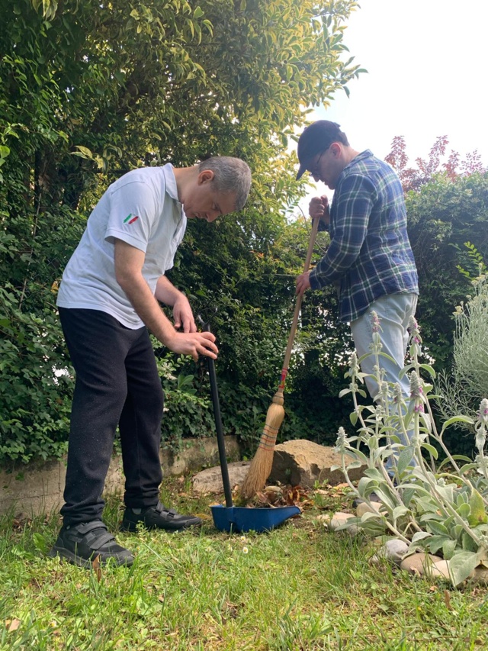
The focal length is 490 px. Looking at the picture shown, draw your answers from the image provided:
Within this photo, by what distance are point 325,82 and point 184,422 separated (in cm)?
357

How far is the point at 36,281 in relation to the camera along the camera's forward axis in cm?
354

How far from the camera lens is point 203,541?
2.58 metres

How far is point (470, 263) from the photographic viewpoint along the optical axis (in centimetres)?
500

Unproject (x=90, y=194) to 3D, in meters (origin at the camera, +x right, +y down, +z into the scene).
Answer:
(-1.42, -1.21, 4.50)

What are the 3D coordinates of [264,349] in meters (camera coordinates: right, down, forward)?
(0.21, 0.26, 5.12)

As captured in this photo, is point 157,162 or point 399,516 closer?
point 399,516

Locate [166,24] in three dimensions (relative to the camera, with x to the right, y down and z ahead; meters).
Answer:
(-0.61, -2.38, 3.84)

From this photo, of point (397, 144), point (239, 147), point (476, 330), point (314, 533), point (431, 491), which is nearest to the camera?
point (431, 491)

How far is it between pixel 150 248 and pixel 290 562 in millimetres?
1761

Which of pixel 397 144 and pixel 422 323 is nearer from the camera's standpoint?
pixel 422 323

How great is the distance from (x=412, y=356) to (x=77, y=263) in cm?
178

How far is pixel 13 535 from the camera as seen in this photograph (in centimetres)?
276

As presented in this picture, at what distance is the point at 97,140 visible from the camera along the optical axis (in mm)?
4039

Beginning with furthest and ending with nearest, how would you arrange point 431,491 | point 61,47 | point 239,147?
point 239,147
point 61,47
point 431,491

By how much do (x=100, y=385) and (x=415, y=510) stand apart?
174 centimetres

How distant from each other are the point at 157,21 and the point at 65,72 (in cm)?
76

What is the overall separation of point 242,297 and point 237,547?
10.3ft

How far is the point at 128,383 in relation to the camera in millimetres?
2852

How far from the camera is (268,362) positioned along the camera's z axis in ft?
16.9

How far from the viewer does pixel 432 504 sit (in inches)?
91.4

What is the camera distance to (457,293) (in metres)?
4.91

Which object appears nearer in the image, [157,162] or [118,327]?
[118,327]
